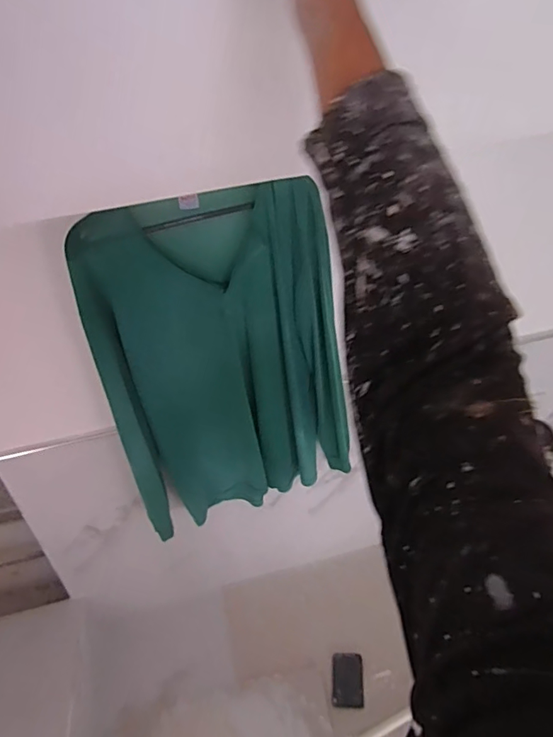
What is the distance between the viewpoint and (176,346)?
942 mm

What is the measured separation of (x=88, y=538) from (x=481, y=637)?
1.21 metres

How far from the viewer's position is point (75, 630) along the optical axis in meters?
1.24

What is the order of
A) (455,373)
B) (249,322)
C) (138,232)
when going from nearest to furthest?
1. (455,373)
2. (138,232)
3. (249,322)

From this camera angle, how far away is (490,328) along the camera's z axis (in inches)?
9.79

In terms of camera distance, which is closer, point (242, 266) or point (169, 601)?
point (242, 266)

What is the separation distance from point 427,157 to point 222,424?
821mm

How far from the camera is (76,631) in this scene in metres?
1.24

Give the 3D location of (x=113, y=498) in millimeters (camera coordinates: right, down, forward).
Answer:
(-390, 311, 1188)

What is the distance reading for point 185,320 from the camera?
925mm

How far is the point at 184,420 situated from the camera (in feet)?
3.33

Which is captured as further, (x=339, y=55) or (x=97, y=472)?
(x=97, y=472)

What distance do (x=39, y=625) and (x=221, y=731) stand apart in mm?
532

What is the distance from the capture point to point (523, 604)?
0.17 meters

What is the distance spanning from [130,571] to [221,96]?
3.802ft

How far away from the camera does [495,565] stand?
18.5 centimetres

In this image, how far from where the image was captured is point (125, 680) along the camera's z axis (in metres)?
1.26

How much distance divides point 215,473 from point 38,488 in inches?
17.30

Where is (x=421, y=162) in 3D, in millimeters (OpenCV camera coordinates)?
(79, -112, 272)

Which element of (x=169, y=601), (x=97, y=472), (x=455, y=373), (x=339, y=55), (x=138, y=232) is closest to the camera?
(x=455, y=373)

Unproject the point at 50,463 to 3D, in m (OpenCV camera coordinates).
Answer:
(-0.525, 0.221, 1.157)

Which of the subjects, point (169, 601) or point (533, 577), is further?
point (169, 601)

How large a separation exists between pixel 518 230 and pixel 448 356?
4.762ft
